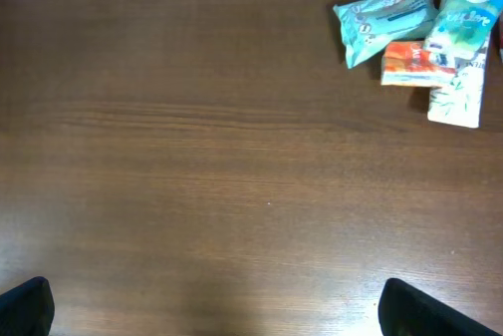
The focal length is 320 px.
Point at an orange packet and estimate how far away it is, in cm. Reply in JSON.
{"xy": [408, 62], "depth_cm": 39.2}
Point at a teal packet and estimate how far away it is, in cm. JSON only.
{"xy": [382, 25], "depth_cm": 39.2}
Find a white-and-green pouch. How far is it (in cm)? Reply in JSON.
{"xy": [460, 62], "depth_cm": 37.7}
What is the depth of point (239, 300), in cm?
44.0
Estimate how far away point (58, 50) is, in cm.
48.3
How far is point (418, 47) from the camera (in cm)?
39.5
